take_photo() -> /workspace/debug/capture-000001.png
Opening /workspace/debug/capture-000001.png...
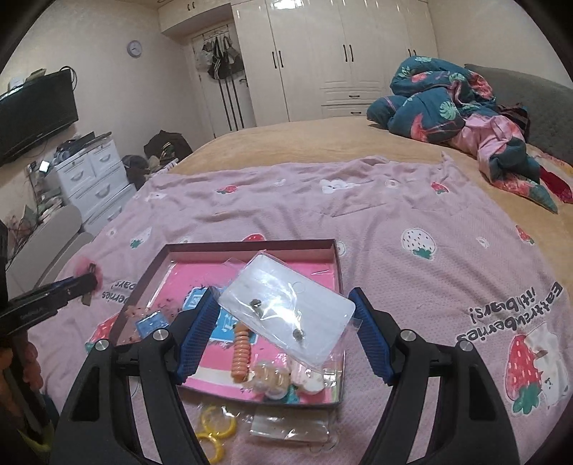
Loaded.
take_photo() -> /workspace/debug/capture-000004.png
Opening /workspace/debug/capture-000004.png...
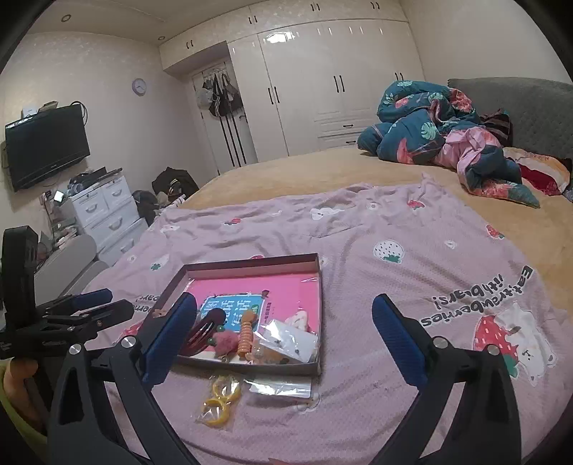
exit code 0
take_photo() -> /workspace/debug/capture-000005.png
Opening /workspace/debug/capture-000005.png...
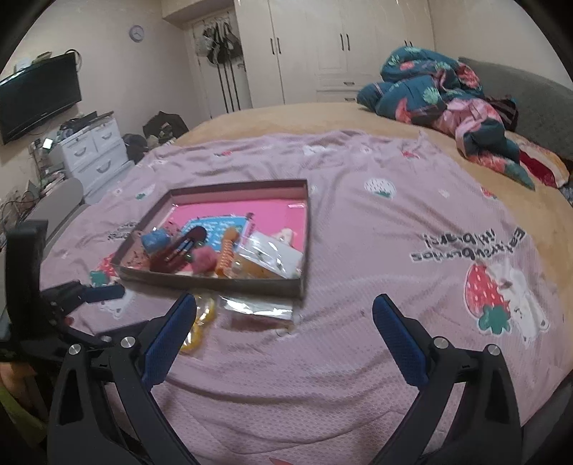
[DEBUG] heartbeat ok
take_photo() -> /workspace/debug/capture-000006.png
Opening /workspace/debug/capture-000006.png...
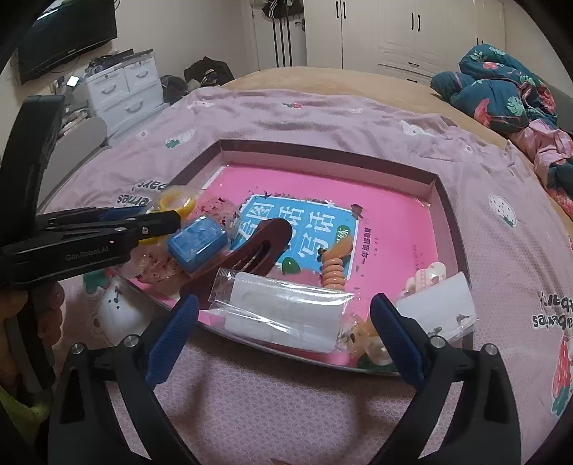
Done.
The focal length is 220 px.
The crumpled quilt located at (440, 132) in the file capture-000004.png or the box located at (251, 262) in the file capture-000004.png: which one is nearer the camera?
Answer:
box
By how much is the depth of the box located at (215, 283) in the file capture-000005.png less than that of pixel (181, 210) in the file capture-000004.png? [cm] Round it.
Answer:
66
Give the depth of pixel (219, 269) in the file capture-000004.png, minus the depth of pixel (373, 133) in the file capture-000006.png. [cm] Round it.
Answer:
13
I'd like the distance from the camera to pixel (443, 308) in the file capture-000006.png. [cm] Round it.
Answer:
11
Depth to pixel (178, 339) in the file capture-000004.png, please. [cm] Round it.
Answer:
8
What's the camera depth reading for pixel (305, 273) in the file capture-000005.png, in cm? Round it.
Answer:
26
